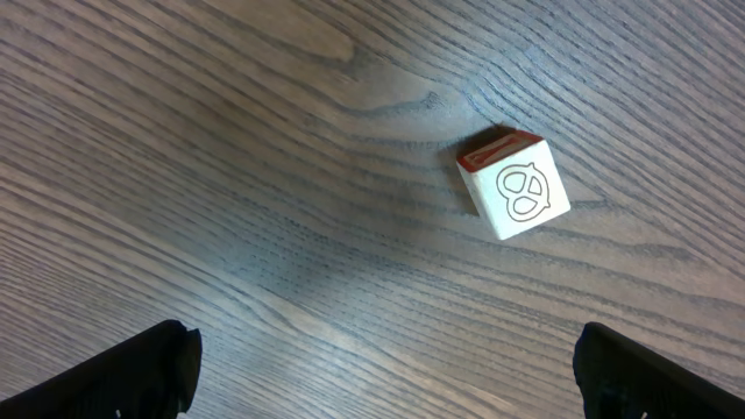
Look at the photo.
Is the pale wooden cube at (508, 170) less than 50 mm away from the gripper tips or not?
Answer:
no
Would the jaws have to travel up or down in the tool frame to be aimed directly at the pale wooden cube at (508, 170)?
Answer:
up
